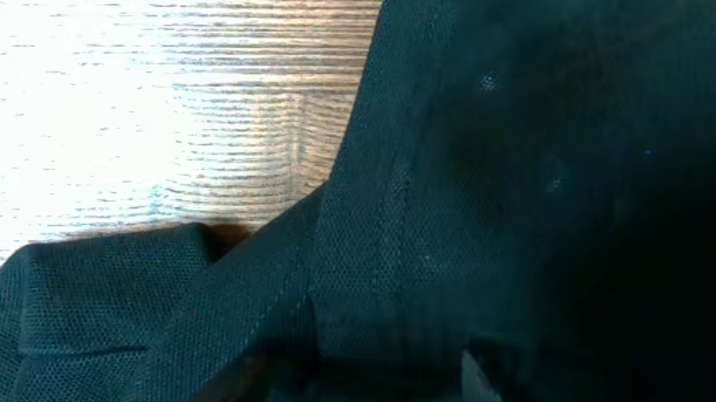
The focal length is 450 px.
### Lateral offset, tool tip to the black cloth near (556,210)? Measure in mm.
46 to the right

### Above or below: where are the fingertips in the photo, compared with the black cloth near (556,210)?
below

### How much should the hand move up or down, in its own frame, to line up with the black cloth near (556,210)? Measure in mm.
24 up

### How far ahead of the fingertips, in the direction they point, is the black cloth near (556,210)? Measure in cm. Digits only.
2.6

